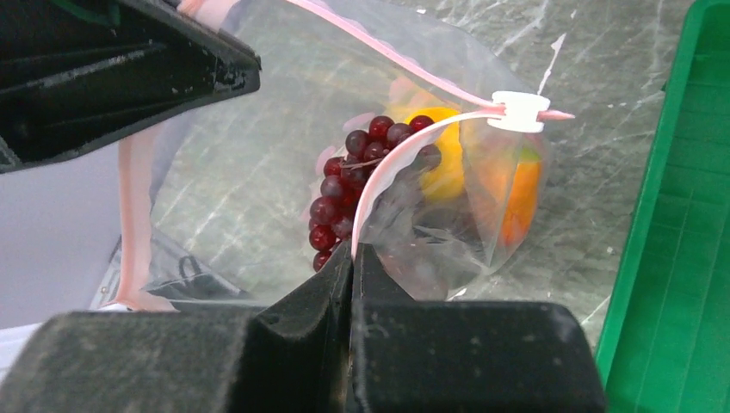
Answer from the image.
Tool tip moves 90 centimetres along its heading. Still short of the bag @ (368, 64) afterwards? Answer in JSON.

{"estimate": false}

